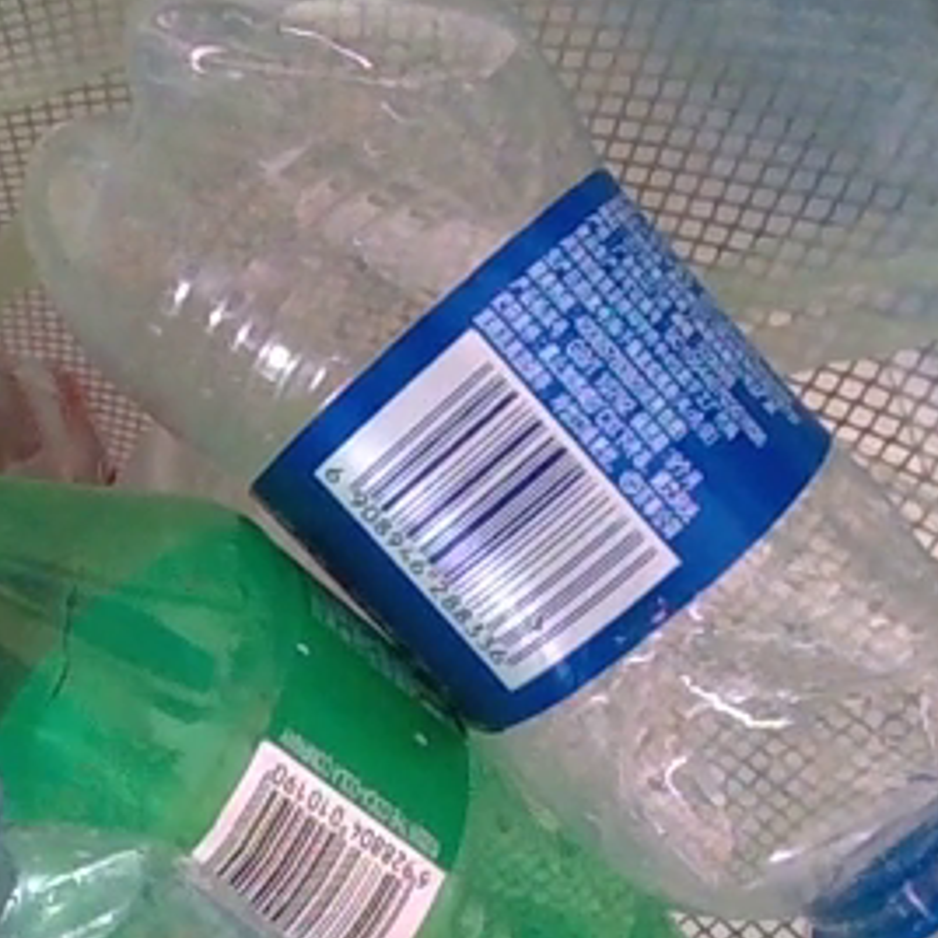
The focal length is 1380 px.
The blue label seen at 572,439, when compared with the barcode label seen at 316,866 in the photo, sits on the right.
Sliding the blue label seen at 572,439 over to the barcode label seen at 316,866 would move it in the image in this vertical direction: down.
